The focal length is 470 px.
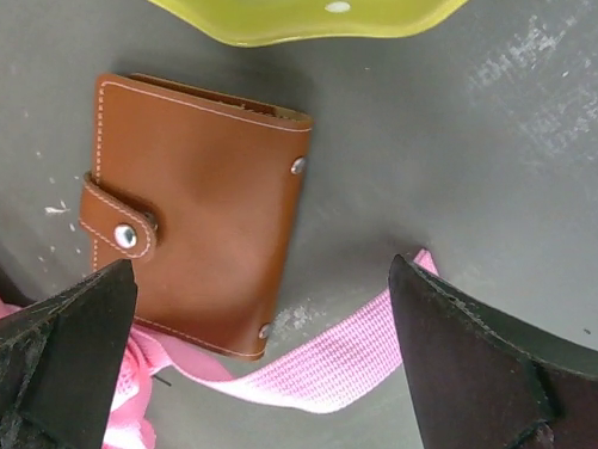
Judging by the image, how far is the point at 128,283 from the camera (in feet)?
0.453

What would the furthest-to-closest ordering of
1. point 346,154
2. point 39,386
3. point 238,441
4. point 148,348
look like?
point 238,441 → point 148,348 → point 346,154 → point 39,386

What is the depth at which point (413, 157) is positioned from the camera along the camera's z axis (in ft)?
0.540

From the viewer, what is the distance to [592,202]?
0.522ft

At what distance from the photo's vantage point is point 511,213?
0.545 feet

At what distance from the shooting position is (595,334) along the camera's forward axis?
17.8cm

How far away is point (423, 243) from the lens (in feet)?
0.579

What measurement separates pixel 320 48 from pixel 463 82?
0.158ft

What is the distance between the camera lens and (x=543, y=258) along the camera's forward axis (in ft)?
0.559

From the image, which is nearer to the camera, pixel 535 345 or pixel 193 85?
pixel 535 345

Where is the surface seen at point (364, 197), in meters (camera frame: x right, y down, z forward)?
(0.024, -0.010, 0.174)

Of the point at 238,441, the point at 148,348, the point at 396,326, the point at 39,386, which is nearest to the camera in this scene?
the point at 39,386

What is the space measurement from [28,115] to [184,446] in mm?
182

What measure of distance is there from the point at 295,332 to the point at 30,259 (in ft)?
0.434

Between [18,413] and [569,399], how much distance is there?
0.277ft

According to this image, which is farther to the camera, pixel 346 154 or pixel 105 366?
pixel 346 154

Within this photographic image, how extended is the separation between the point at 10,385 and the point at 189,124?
0.345 ft

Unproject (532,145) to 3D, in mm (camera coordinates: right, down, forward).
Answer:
(77, -26, 155)

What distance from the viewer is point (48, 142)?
0.191 metres

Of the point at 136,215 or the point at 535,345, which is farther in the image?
the point at 136,215

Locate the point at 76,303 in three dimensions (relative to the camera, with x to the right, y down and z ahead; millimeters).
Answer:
(-49, 17, 101)

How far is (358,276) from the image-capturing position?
0.617ft

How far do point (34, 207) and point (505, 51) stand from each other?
200mm
